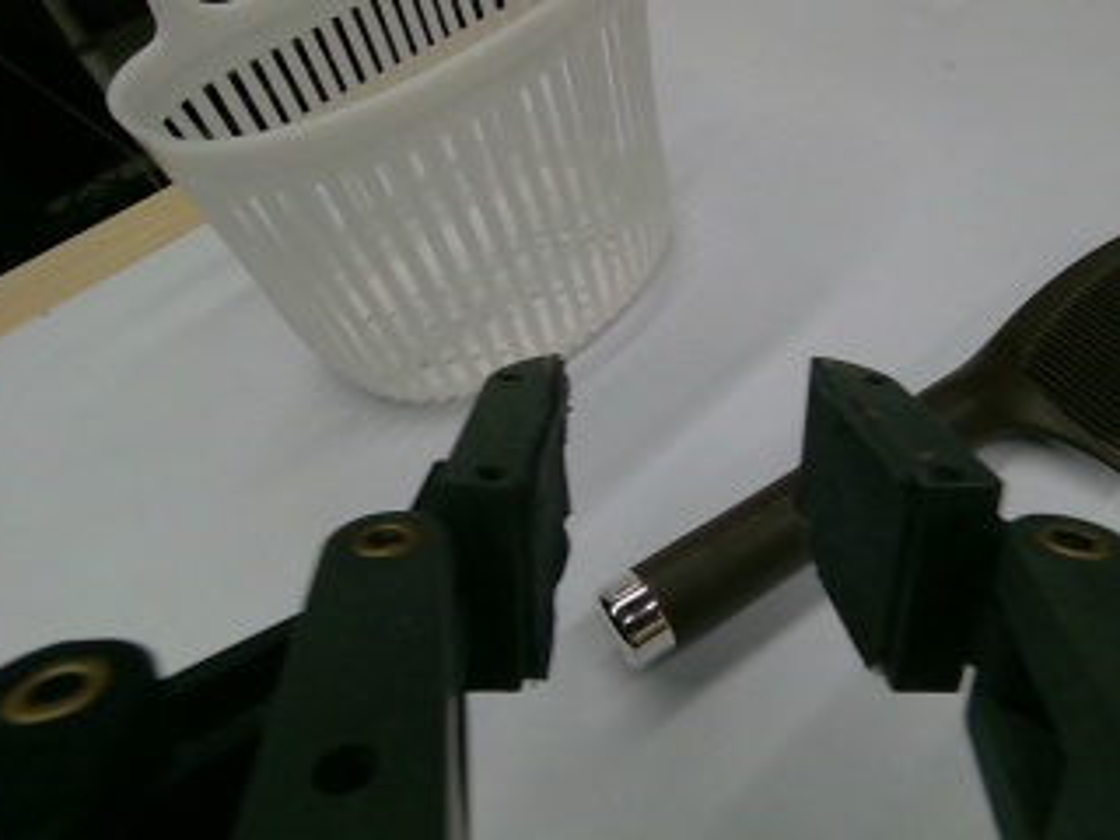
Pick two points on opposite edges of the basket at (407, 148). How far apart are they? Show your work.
Physical size ≈ 12.3 cm
Edge pixels: (197, 201), (666, 201)
Apparent size = 666 - 197 = 469 px
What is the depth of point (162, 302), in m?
0.286
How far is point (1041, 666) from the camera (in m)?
0.063
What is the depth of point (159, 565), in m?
0.201
